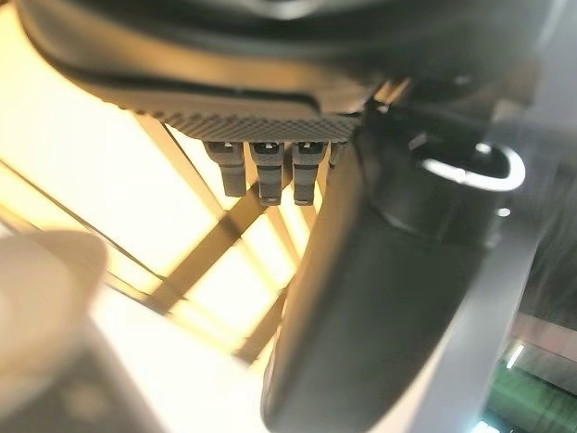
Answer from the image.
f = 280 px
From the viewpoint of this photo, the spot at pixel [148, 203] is 65.0 cm away.
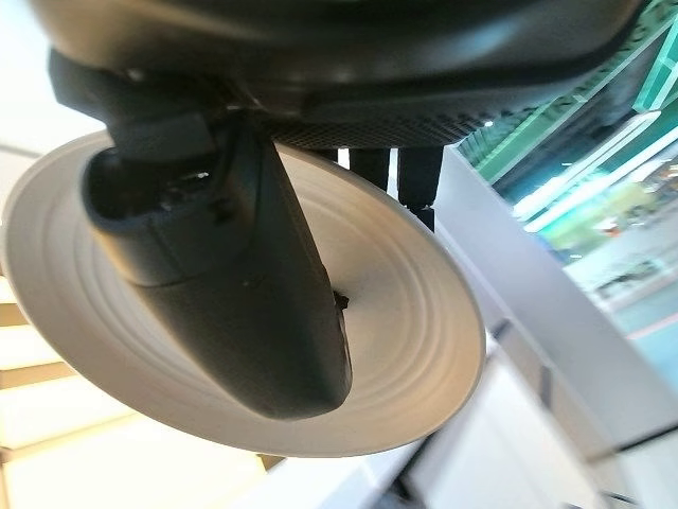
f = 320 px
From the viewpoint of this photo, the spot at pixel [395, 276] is 11.7 cm away.
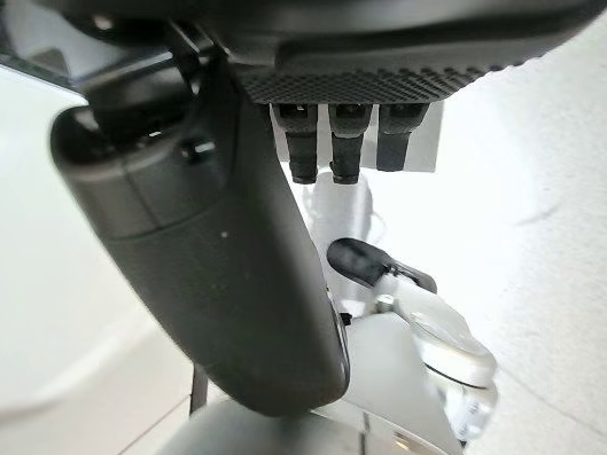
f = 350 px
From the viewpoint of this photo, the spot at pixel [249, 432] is 10.2 cm away.
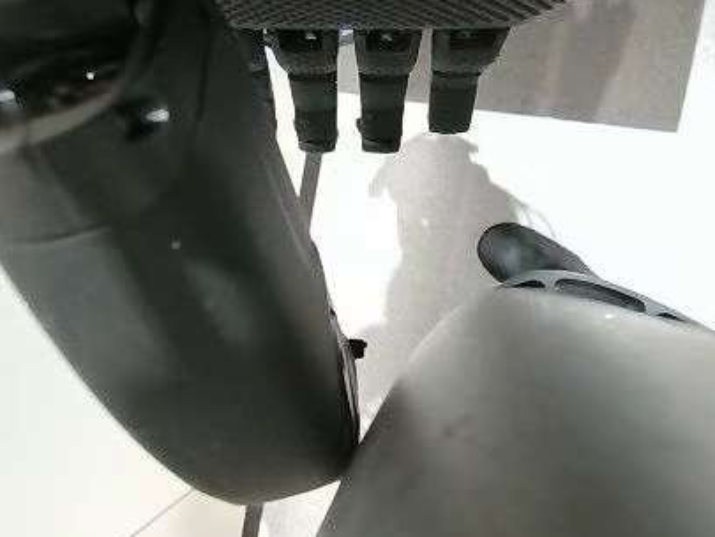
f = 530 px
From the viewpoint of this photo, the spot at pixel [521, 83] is 62.8 cm away.
